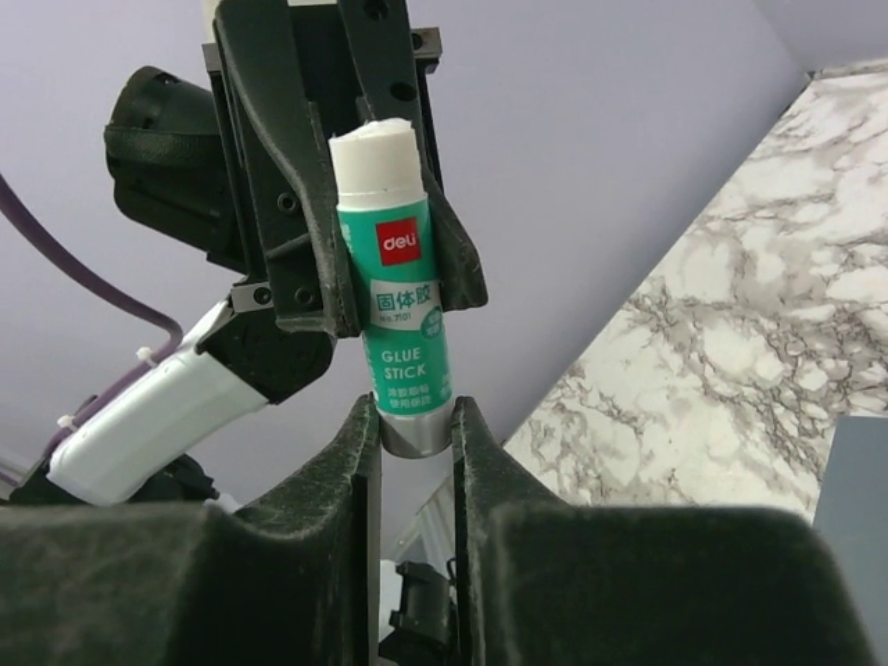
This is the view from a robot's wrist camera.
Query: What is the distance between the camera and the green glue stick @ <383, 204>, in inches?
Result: approximately 4.2 in
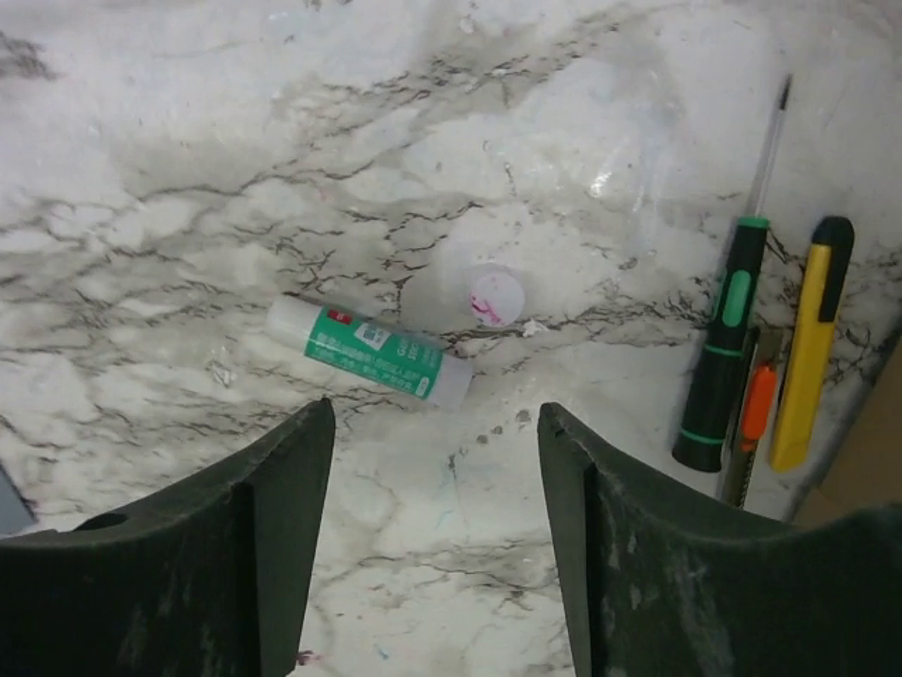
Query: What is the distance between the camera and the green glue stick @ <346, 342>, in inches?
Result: approximately 7.7 in
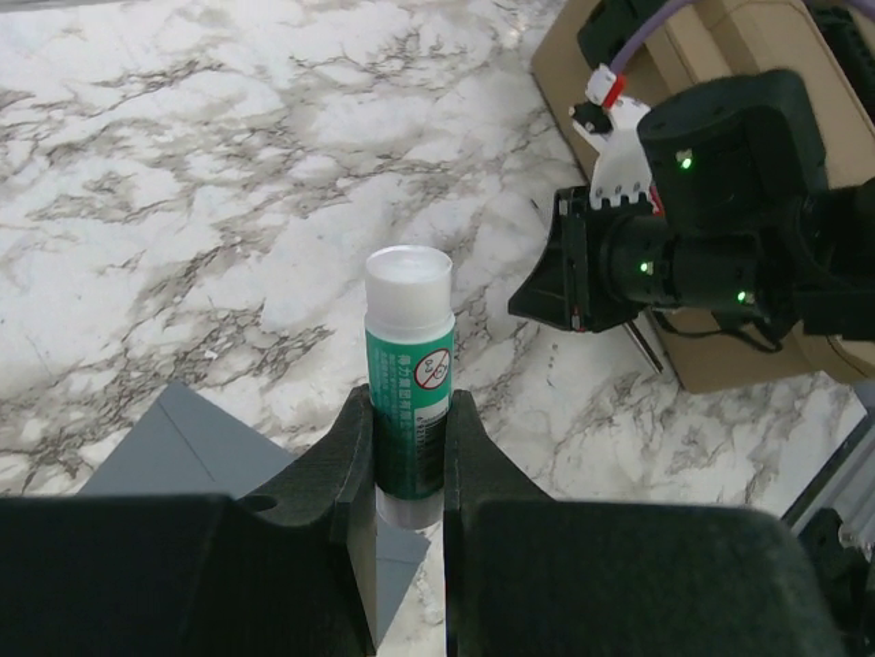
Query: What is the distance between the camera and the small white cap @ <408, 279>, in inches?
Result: approximately 4.1 in
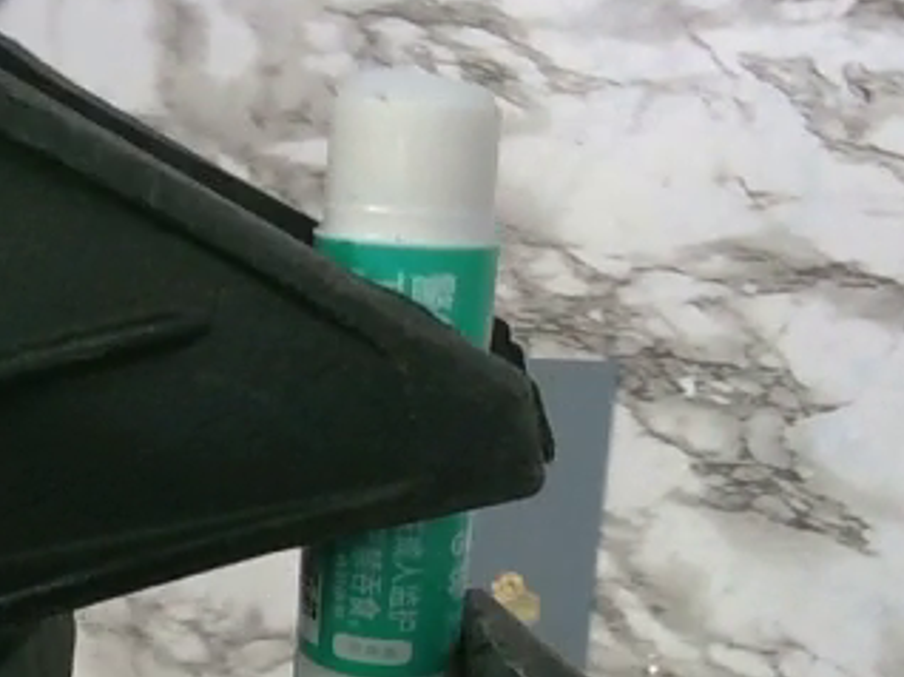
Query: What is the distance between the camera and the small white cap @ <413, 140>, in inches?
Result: approximately 4.3 in
